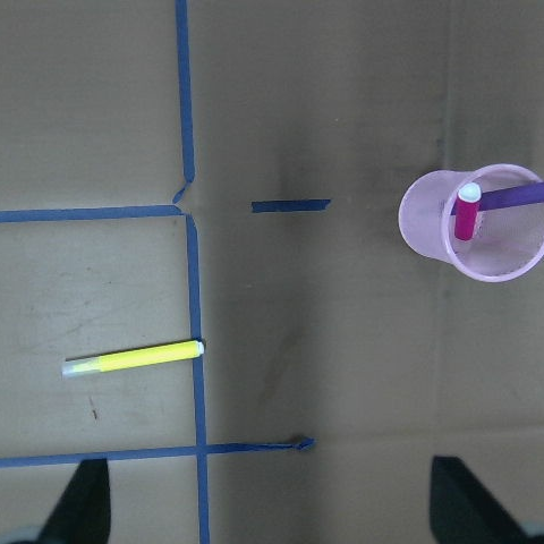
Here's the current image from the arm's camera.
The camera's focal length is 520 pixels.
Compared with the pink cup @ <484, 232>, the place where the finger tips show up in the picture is lower.
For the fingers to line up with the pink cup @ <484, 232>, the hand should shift 22.2 centimetres right.
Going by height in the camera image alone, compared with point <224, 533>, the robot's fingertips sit higher.
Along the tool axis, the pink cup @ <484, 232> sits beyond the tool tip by 33.4 centimetres.
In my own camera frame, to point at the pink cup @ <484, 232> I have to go up.
